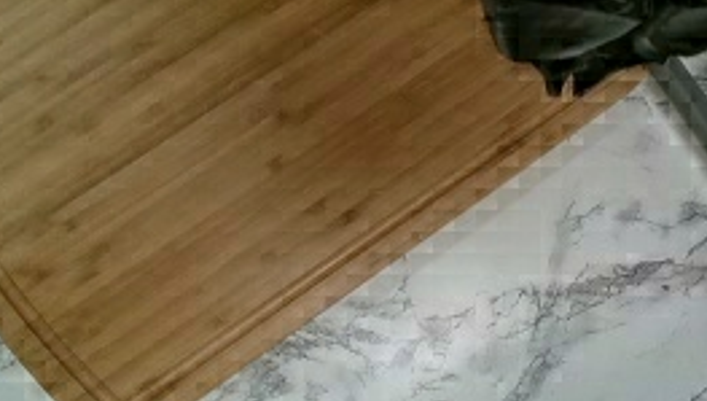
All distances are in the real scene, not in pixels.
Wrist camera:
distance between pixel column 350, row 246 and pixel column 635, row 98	205 millimeters
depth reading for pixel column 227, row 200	496 millimeters
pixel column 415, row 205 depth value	496 millimeters
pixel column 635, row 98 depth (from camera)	517 millimeters
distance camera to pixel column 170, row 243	494 millimeters
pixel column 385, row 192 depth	496 millimeters
